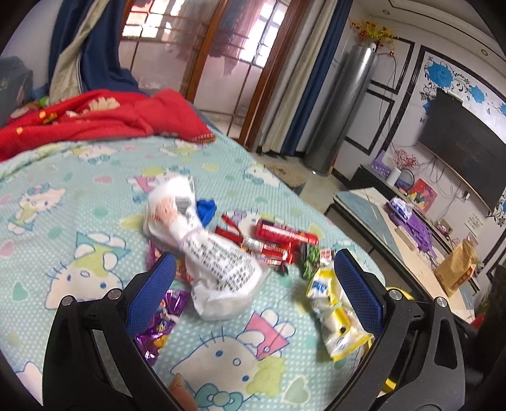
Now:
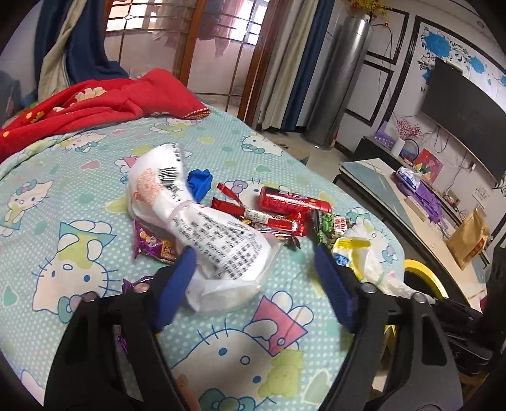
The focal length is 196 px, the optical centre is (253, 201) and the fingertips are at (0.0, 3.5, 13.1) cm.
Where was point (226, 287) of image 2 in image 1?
[225, 297]
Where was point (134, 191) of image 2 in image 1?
[153, 213]
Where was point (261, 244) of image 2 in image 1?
[254, 267]
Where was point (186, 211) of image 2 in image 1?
[197, 236]
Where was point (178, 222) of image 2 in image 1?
[190, 244]
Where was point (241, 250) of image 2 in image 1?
[239, 270]
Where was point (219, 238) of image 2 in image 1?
[223, 259]
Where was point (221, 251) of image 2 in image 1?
[224, 269]
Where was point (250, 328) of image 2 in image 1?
[242, 336]
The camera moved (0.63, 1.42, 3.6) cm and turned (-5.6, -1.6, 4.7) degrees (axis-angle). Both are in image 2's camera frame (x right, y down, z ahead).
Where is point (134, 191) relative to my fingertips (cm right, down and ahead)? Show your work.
Match in image 1: (153, 213)
Lens distortion: too large to triangulate
Depth ≈ 14.6 cm
Right of the camera ≈ -10.2 cm
Down from the camera ≈ -0.9 cm
Offset = (right, down, depth) - fingertips = (-10.2, -0.9, 14.6) - (0.0, 3.5, 13.1) = (-10.2, -4.4, 1.5) cm
If I closed now, would that point be between the fingertips? no
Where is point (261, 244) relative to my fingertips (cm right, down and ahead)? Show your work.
Match in image 1: (254, 267)
Lens distortion: small
Without the rotation = (254, 267) rotated by (5.6, 1.6, -4.7) degrees = (264, 246)
Disparity in x = 264 - 261 = 3 px, too small to triangulate
Depth ≈ 13.0 cm
Right of the camera = (x - centre x) × depth / focal length = (261 - 253) × 13.0 / 196 = 0.5 cm
Down from the camera = (y - centre y) × depth / focal length = (244 - 201) × 13.0 / 196 = 2.9 cm
Offset = (right, down, depth) - fingertips = (0.5, 2.9, 13.0) - (0.0, 3.5, 13.1) = (0.5, -0.6, -0.1) cm
If I closed now, would that point be between the fingertips? yes
